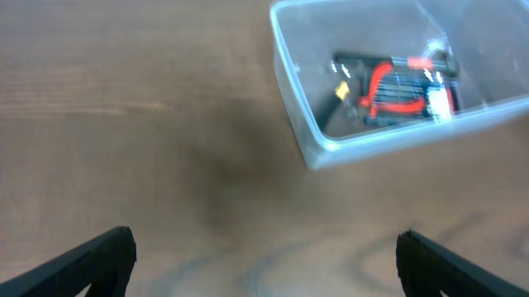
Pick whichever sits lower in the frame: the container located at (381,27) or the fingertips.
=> the fingertips
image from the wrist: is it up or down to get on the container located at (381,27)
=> up
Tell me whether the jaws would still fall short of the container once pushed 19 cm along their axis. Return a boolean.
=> true
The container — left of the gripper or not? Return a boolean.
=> false
